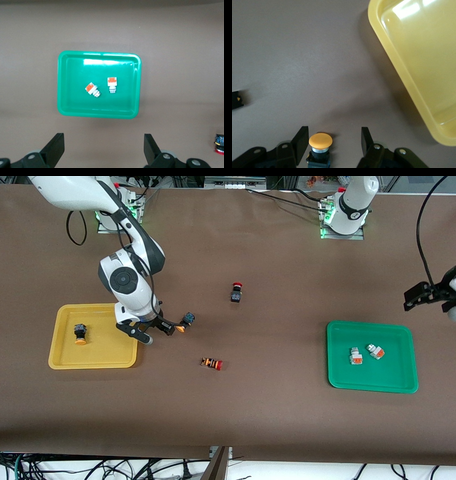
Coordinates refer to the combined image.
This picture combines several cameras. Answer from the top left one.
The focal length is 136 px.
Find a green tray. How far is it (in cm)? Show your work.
Pixel: (73, 98)
Endpoints: (57, 82), (139, 86)
Apparent size = sqrt((139 - 57)^2 + (86 - 82)^2) = 82 px
Real size ≈ 33.2 cm
Depth = focal length * real size / apparent size = 136 * 33.2 / 82 = 55.1 cm
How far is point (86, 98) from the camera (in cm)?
57.8
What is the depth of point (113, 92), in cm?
54.5
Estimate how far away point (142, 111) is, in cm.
57.6
